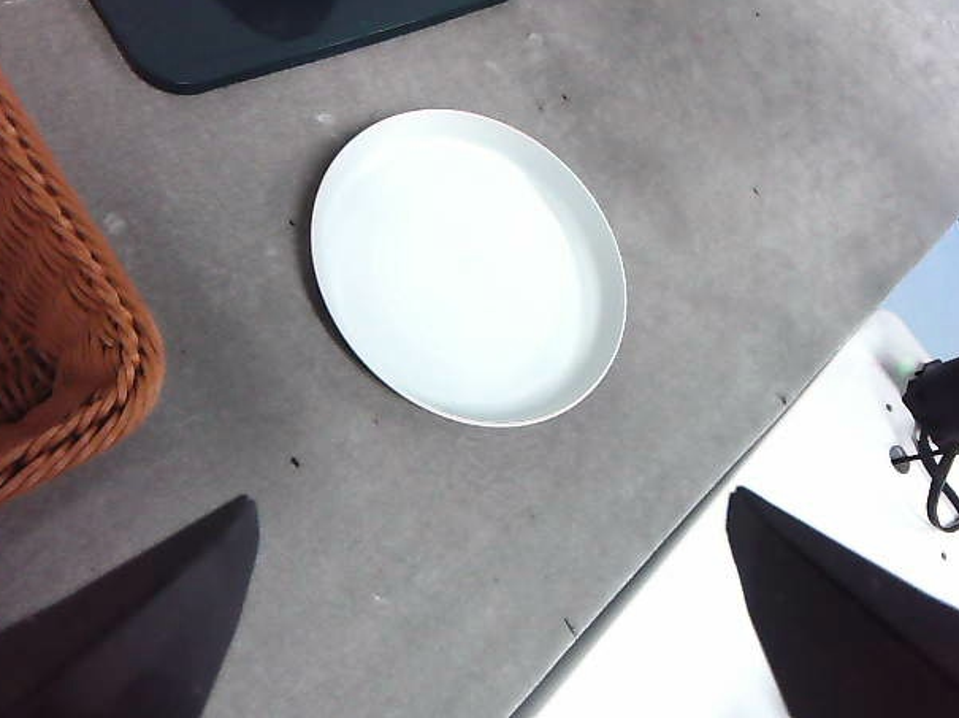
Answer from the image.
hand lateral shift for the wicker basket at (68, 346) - left by 6.5 inches
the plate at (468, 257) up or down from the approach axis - down
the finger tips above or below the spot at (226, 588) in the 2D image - above
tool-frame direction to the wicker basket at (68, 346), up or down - down
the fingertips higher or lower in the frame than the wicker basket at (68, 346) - lower
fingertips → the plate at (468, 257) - 11.6 inches
